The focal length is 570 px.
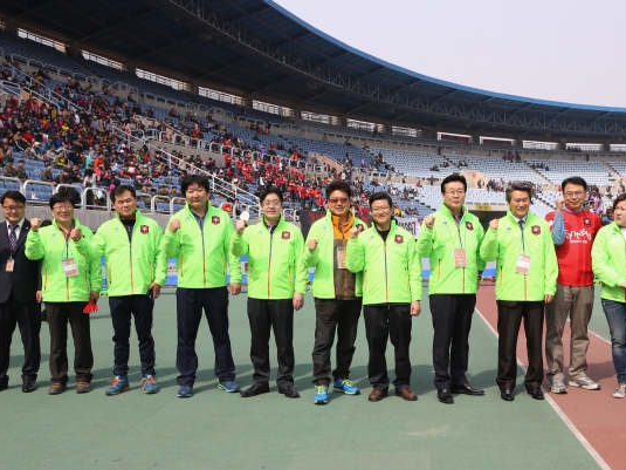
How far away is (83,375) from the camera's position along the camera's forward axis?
5.37m

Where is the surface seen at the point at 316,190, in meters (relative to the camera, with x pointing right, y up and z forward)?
(0.18, 2.29, 29.25)

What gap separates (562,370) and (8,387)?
5.27 m

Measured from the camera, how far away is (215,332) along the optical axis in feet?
17.6

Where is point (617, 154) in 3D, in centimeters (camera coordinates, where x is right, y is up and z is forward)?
(2890, 767, 5412)

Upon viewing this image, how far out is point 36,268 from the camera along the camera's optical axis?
5.50 m

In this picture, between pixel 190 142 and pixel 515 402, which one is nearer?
pixel 515 402

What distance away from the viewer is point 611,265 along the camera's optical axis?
17.2ft

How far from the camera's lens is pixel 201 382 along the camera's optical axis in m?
5.64

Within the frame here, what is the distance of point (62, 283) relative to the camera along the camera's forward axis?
5.34 meters

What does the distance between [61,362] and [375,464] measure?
3303 millimetres

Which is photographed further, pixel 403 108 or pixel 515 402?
pixel 403 108

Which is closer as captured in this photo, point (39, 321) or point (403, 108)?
point (39, 321)

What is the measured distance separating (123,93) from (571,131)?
1586 inches

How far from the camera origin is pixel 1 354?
17.6 ft

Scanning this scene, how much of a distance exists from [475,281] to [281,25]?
29.6m

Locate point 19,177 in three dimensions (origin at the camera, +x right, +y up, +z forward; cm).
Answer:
(-667, 130, 1287)

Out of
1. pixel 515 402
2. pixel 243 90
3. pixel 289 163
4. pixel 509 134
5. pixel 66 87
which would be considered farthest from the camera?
pixel 509 134

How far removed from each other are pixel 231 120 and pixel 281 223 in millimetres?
33758

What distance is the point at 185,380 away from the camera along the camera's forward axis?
5.18 meters

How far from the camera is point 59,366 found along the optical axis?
17.5 ft

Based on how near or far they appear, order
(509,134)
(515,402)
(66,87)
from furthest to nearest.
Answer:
(509,134) > (66,87) > (515,402)

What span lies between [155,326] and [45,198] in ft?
17.4
